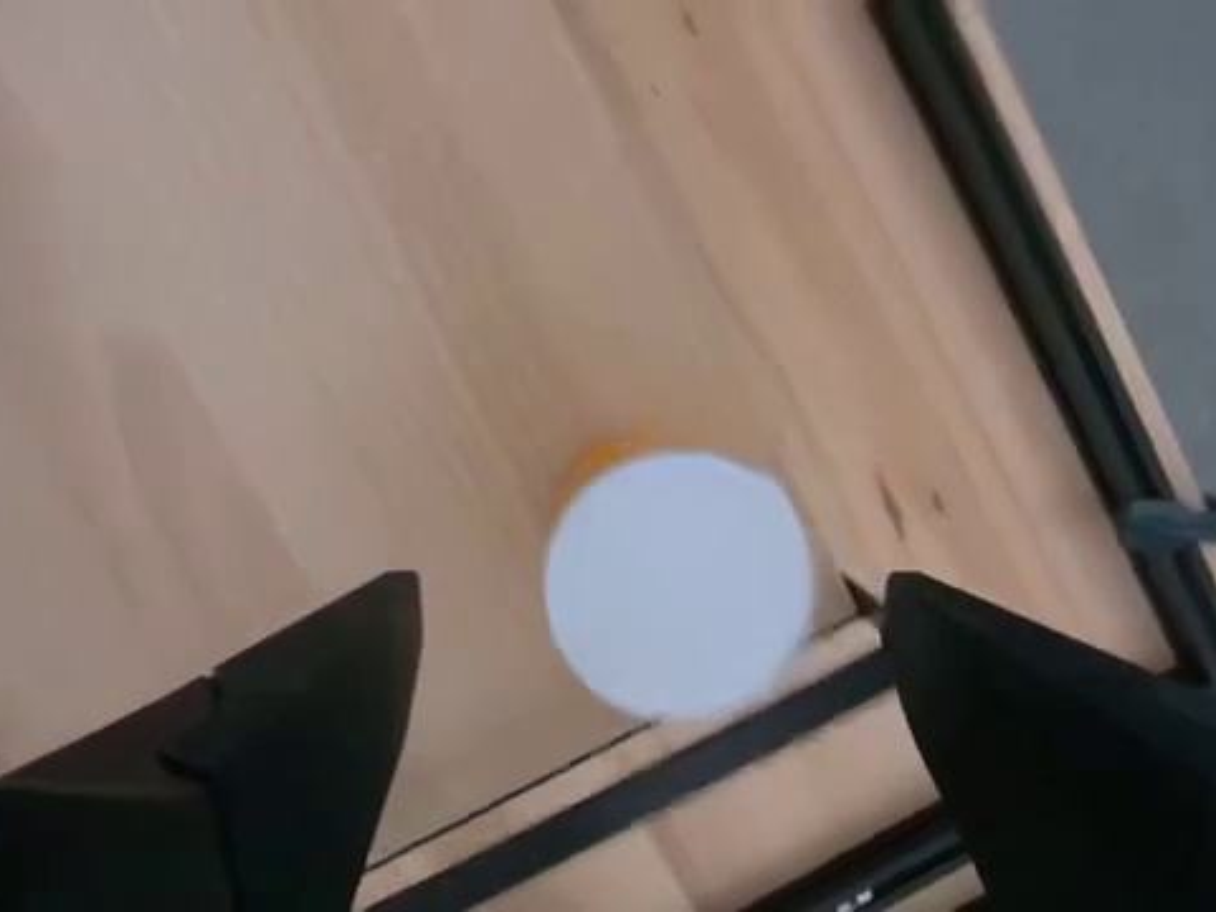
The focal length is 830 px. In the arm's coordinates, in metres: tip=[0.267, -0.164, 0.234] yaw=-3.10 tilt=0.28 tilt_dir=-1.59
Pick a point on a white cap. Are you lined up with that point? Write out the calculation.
White cap: at (682, 581)
Spot straight below the gripper: (642, 556)
Offset right in the picture ~ 0.007 m
Offset up in the picture ~ -0.004 m
Picture right, in the arm's axes = (cos(yaw), sin(yaw)) = (cos(-3.10), sin(-3.10)) = (-0.999, -0.042)
Picture up, in the arm's axes = (-sin(yaw), cos(yaw)) = (0.042, -0.999)
Move = offset right * picture right + offset up * picture up = 0.007 * (-0.999, -0.042) + (-0.004) * (0.042, -0.999) = (-0.007, 0.004) m
Goal = tip + move = (0.267, -0.164) + (-0.007, 0.004) = (0.260, -0.160) m
Distance to move = sqrt((-0.007)**2 + 0.004**2) = 0.008 m
Lined up (within 0.02 m)? 0.008 < 0.02, so yes
